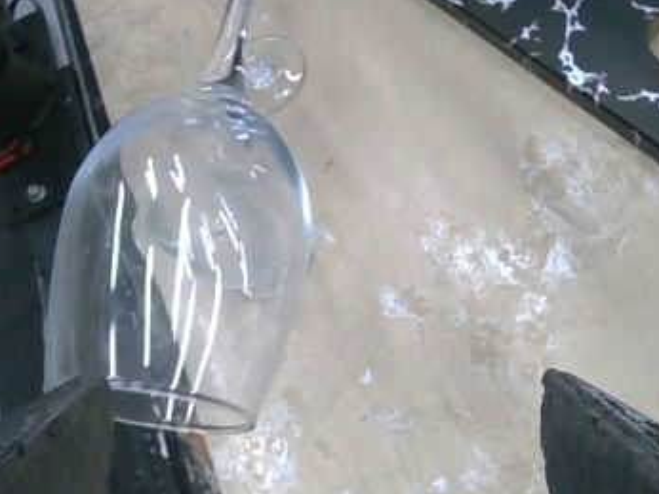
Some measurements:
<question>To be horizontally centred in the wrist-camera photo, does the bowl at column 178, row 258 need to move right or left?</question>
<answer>right</answer>
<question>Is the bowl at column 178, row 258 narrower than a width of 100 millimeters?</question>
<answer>yes</answer>
